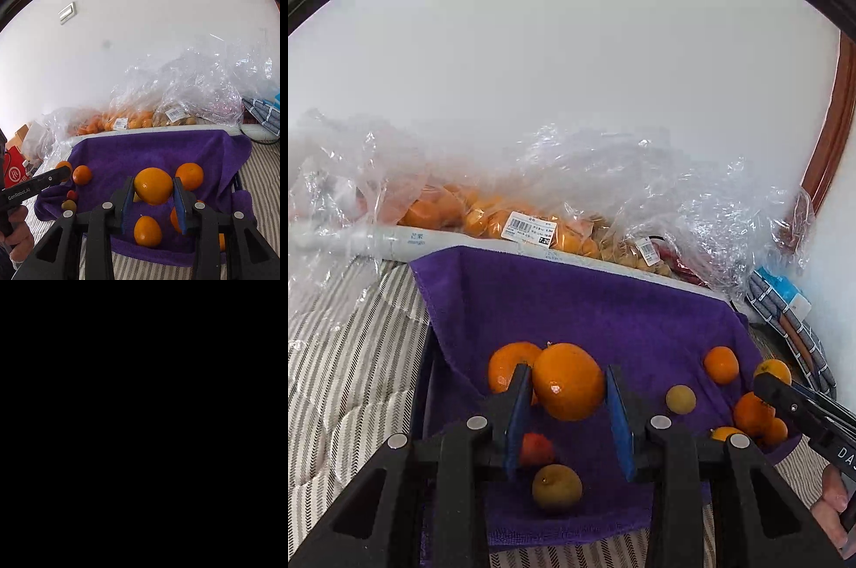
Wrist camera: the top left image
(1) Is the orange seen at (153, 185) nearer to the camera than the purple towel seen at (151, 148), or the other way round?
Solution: the orange
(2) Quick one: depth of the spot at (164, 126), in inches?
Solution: approx. 11.7 in
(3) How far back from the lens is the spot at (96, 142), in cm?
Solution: approx. 31.6 cm
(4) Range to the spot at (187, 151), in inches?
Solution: approx. 8.8 in
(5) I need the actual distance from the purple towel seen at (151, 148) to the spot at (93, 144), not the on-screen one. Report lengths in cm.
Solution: approx. 14.8 cm
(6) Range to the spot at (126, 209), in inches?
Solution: approx. 3.1 in
